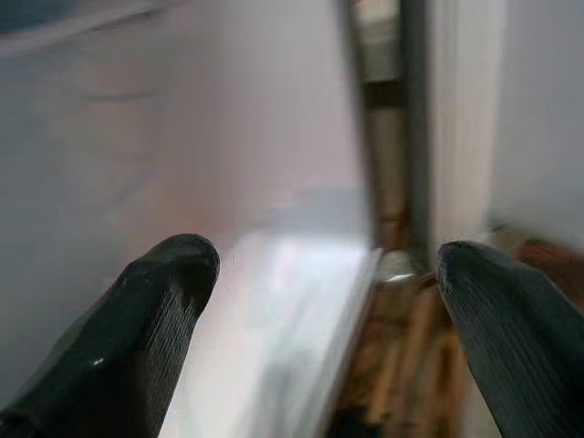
Q: Can you see whether the surface at [454, 172] or the surface at [147, 421] is farther from the camera? Answer in a sentence.
A: Measured from the camera, the farther of the surface at [454, 172] and the surface at [147, 421] is the surface at [454, 172].
Q: i need the depth for the surface at [434, 143]
Answer in a sentence.
A: The surface at [434, 143] sits 9.5 inches from the camera.
Q: the surface at [257, 245] vs the surface at [420, 351], which is further away
Answer in a sentence.
A: For the surface at [257, 245] versus the surface at [420, 351], the deeper object is the surface at [257, 245].
Q: the camera and the surface at [368, 111] more than 7 inches apart? Reply YES or NO.
A: YES
Q: Tell me the distance from the viewpoint to the surface at [396, 344]. Answer in a sentence.
A: The camera sees the surface at [396, 344] at a depth of 11.2 inches.
Q: Checking: how far is the surface at [257, 245] from the surface at [454, 172]? Answer in a sentence.
A: A string stretched from the surface at [257, 245] to the surface at [454, 172] would measure 7.2 inches.
Q: Please give distance of the surface at [147, 421] from the surface at [368, 111]. Answer in a sentence.
A: A string stretched from the surface at [147, 421] to the surface at [368, 111] would measure 9.0 inches.
